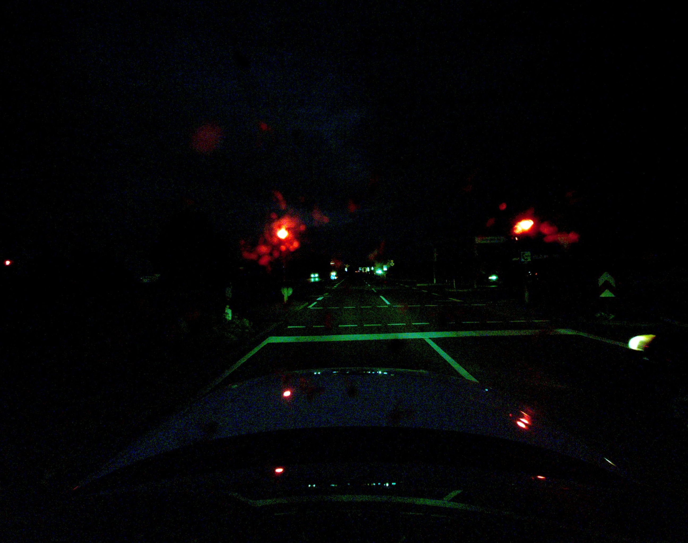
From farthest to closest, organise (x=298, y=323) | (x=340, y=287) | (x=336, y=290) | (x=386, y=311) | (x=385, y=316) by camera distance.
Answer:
(x=340, y=287), (x=336, y=290), (x=386, y=311), (x=385, y=316), (x=298, y=323)

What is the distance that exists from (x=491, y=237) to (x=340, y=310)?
1427 centimetres

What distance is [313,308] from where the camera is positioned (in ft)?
35.1

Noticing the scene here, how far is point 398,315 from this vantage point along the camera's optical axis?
873 centimetres

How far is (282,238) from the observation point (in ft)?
38.4

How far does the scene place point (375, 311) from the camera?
31.8 ft

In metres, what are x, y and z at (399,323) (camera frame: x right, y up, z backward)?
(1.45, -1.51, -7.40)

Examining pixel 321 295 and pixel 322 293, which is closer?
pixel 321 295

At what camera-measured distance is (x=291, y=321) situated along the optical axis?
8045mm

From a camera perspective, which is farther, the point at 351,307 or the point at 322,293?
the point at 322,293

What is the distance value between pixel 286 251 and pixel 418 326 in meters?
7.12

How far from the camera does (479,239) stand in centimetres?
1868

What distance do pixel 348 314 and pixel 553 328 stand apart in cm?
582

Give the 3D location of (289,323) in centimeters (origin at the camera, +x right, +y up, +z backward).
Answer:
(-176, -158, -773)

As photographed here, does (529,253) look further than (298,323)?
Yes

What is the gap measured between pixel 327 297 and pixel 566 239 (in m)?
12.0

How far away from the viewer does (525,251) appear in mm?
11172

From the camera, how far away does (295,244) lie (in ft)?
39.5

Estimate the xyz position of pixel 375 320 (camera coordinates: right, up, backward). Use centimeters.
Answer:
(80, -152, -781)

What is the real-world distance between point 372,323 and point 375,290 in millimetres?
12636

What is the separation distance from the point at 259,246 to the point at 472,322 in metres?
34.0

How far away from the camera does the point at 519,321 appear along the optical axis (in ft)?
24.4

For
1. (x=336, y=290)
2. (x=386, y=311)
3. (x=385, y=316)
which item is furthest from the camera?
(x=336, y=290)
